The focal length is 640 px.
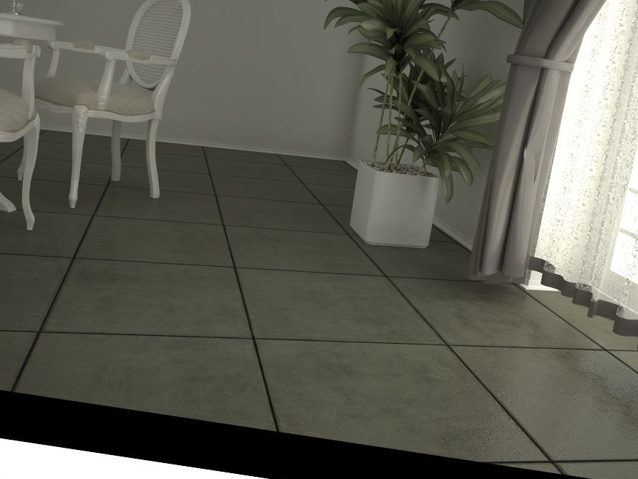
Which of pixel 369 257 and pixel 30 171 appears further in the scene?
pixel 369 257

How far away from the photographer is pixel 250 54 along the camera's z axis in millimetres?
5115

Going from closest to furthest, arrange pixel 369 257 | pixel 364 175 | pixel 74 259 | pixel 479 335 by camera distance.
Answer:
pixel 479 335, pixel 74 259, pixel 369 257, pixel 364 175

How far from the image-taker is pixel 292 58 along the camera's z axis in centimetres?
520

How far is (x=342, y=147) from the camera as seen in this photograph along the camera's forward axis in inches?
217

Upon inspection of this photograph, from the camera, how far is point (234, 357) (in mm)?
1791

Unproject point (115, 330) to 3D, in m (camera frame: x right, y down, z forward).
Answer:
(-0.57, 0.25, 1.85)

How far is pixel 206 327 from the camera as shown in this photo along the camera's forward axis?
195 centimetres

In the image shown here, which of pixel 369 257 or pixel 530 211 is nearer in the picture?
pixel 530 211

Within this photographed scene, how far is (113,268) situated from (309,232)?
3.54 feet

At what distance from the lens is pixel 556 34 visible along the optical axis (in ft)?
7.25

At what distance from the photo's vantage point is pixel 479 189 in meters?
3.22

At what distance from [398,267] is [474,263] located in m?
0.38

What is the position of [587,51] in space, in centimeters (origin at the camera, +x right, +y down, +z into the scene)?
(103, -72, 240)

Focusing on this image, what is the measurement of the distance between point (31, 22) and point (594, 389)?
238 cm

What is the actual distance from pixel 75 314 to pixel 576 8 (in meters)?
1.88

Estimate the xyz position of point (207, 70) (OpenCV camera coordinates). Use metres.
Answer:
(-0.90, -1.37, 5.08)

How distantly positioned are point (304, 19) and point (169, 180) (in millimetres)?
2106

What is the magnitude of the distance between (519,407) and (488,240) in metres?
0.81

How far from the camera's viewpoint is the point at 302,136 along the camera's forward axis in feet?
17.8

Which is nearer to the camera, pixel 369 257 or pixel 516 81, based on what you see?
pixel 516 81

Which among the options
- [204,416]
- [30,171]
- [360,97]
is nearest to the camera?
[204,416]

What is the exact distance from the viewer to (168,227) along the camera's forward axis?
287 centimetres
